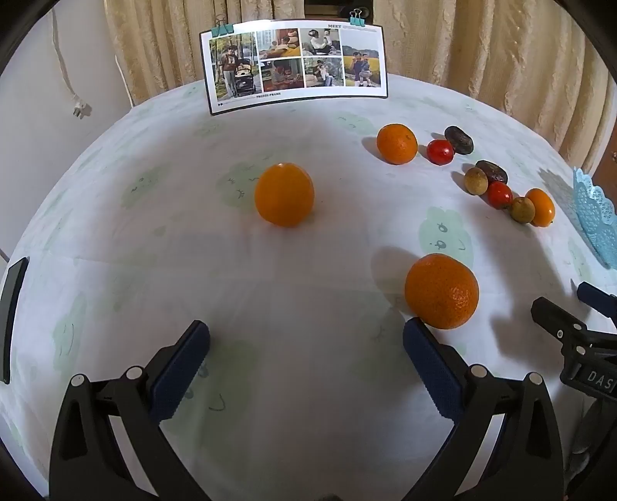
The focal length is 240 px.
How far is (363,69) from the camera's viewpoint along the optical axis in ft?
0.961

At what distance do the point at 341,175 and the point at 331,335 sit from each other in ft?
0.425

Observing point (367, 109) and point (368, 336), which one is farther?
point (367, 109)

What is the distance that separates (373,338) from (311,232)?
0.075 meters

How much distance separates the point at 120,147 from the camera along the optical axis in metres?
0.265

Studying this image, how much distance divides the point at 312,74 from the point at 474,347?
0.385m

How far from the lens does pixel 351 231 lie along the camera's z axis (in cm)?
15.1

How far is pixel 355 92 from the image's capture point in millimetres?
316

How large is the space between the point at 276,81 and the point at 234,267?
30.2 centimetres

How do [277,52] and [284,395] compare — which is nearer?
[284,395]

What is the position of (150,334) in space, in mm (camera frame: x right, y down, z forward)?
(-90, 46, 110)

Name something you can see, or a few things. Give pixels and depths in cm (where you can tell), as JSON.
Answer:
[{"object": "photo sheet", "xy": [297, 65], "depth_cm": 27.2}, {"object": "dark phone-like slab", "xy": [12, 315]}, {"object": "pale cloth", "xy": [154, 269], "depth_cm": 13.5}, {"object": "smooth orange", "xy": [284, 193], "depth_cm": 13.3}, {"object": "bumpy orange", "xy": [442, 290], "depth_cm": 9.2}]

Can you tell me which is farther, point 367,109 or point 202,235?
point 367,109

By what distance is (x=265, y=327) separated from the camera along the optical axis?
115 millimetres

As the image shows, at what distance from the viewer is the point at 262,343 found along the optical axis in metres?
0.110

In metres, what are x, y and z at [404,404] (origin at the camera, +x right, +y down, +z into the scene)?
(0.047, 0.072, 0.090)

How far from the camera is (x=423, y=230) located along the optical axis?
0.496ft

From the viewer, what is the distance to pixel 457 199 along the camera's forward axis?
0.172 meters
